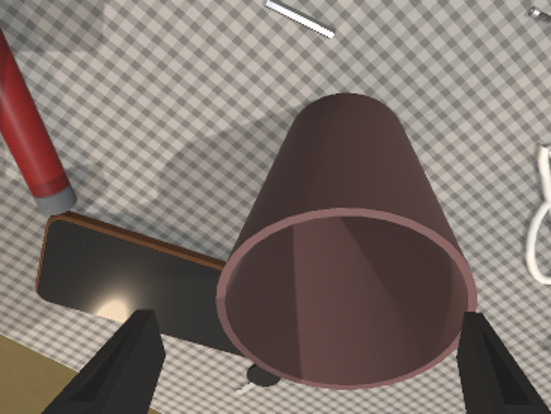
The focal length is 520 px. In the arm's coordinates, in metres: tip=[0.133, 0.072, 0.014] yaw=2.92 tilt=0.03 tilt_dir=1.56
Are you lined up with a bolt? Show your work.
Bolt: pixel (548, 18)
Where the gripper would land: (324, 130)
Gap right in the image: about 0.100 m
Gap up in the image: about 0.038 m
Image right, in the arm's axes = (cos(yaw), sin(yaw)) = (cos(2.92), sin(2.92)) = (-0.976, 0.220)
Image up, in the arm's axes = (-sin(yaw), cos(yaw)) = (-0.220, -0.976)
Move = gap right * image right + gap up * image up = 0.100 * (-0.976, 0.220) + 0.038 * (-0.220, -0.976) = (-0.106, -0.015) m
Goal = tip + move = (0.133, 0.072) + (-0.106, -0.015) = (0.027, 0.057) m
Distance to move = sqrt((-0.106)^2 + (-0.015)^2) = 0.107 m
Lined up (within 0.02 m)? 0.107 >= 0.02, so no
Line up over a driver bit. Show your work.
Driver bit: pixel (300, 17)
Where the gripper would land: (324, 130)
Gap right in the image: about -0.012 m
Gap up in the image: about 0.038 m
Image right, in the arm's axes = (cos(yaw), sin(yaw)) = (cos(2.92), sin(2.92)) = (-0.976, 0.220)
Image up, in the arm's axes = (-sin(yaw), cos(yaw)) = (-0.220, -0.976)
Move = gap right * image right + gap up * image up = -0.012 * (-0.976, 0.220) + 0.038 * (-0.220, -0.976) = (0.003, -0.040) m
Goal = tip + move = (0.133, 0.072) + (0.003, -0.040) = (0.136, 0.032) m
Distance to move = sqrt(0.003^2 + (-0.040)^2) = 0.040 m
Already lined up (within 0.02 m)? 0.040 >= 0.02, so no
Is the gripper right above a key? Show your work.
Key: pixel (258, 378)
Where the gripper would land: (324, 130)
Gap right in the image: about -0.055 m
Gap up in the image: about -0.226 m
Image right, in the arm's axes = (cos(yaw), sin(yaw)) = (cos(2.92), sin(2.92)) = (-0.976, 0.220)
Image up, in the arm's axes = (-sin(yaw), cos(yaw)) = (-0.220, -0.976)
Move = gap right * image right + gap up * image up = -0.055 * (-0.976, 0.220) + (-0.226) * (-0.220, -0.976) = (0.103, 0.208) m
Goal = tip + move = (0.133, 0.072) + (0.103, 0.208) = (0.236, 0.280) m
Distance to move = sqrt(0.103^2 + 0.208^2) = 0.232 m
Lined up (within 0.02 m)? 0.232 >= 0.02, so no
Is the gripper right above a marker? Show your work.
Marker: pixel (14, 109)
Where the gripper would land: (324, 130)
Gap right in the image: about -0.146 m
Gap up in the image: about -0.001 m
Image right, in the arm's axes = (cos(yaw), sin(yaw)) = (cos(2.92), sin(2.92)) = (-0.976, 0.220)
Image up, in the arm's axes = (-sin(yaw), cos(yaw)) = (-0.220, -0.976)
Move = gap right * image right + gap up * image up = -0.146 * (-0.976, 0.220) + (-0.001) * (-0.220, -0.976) = (0.143, -0.031) m
Goal = tip + move = (0.133, 0.072) + (0.143, -0.031) = (0.276, 0.041) m
Distance to move = sqrt(0.143^2 + (-0.031)^2) = 0.146 m
Lined up (within 0.02 m)? 0.146 >= 0.02, so no
